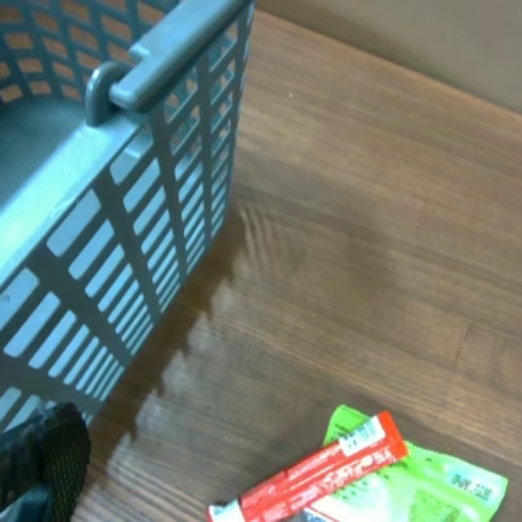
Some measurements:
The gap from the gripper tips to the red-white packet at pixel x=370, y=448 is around 0.264 meters.
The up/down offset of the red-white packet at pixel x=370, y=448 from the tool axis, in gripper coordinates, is 0.196 meters down.
